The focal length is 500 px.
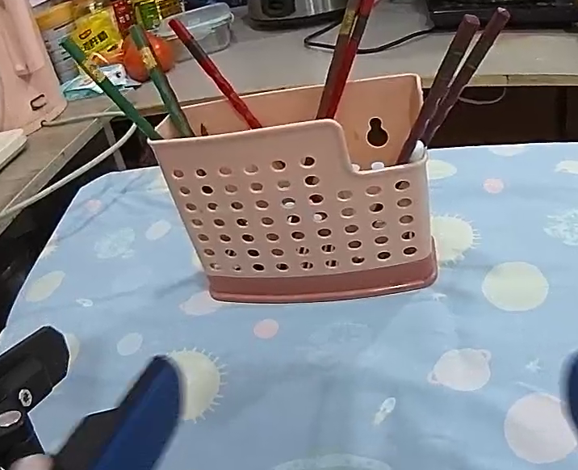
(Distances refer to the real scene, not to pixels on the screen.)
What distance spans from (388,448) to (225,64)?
726 millimetres

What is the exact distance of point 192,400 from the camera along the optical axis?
33.3 centimetres

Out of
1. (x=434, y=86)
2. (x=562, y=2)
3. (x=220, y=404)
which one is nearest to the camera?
(x=434, y=86)

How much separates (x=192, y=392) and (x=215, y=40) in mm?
733

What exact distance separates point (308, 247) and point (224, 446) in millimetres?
150

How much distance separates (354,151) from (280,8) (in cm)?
64.8

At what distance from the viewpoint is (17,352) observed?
0.14 meters

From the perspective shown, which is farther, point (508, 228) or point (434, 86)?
point (508, 228)

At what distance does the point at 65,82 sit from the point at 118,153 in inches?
8.93

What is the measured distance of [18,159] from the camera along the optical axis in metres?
0.64

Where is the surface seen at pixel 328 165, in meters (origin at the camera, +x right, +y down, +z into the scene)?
(0.024, -0.044, 0.314)

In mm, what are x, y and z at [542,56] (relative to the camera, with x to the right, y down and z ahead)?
(363, -265, 631)

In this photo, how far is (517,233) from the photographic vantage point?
0.39 meters

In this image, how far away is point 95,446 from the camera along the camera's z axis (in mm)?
79

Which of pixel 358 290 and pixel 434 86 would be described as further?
pixel 358 290

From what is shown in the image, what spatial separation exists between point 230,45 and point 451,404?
83.3 centimetres

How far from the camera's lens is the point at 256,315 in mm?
384

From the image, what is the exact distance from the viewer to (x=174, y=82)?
81.6 cm

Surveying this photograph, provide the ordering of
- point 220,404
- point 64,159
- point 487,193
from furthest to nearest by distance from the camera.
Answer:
1. point 64,159
2. point 487,193
3. point 220,404

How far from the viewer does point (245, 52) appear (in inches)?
34.01

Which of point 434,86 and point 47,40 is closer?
point 434,86

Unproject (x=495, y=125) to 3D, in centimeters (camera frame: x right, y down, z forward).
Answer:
(32.8, -17.8, 74.4)

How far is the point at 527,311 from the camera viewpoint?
32.0cm
